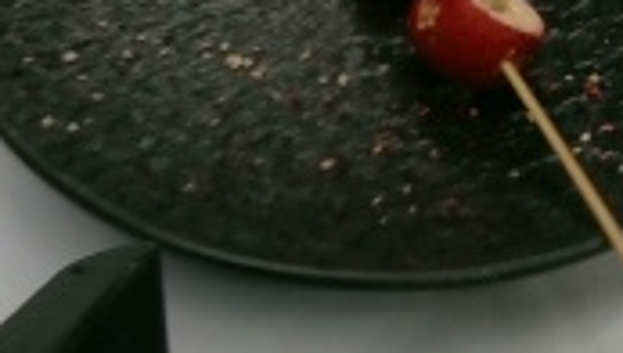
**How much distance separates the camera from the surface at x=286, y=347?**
From the viewpoint of this photo, the surface at x=286, y=347 is 15.8 centimeters away.

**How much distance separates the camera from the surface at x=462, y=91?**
From the viewpoint of this photo, the surface at x=462, y=91 is 18.5 centimeters away.

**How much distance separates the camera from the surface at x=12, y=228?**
From the viewpoint of this photo, the surface at x=12, y=228 is 17.8 centimeters away.

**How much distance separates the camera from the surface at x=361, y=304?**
From the viewpoint of this photo, the surface at x=361, y=304 is 16.3 centimeters away.

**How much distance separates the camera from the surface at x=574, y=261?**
From the viewpoint of this photo, the surface at x=574, y=261 is 14.5 centimeters away.

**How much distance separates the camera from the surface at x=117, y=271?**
From the viewpoint of this photo, the surface at x=117, y=271 is 8.9 centimeters away.

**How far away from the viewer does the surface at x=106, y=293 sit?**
The distance from the camera to the surface at x=106, y=293 is 8.4 centimeters.

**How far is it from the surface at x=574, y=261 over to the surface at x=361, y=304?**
As the crow flies, the surface at x=574, y=261 to the surface at x=361, y=304 is 4.5 centimeters.

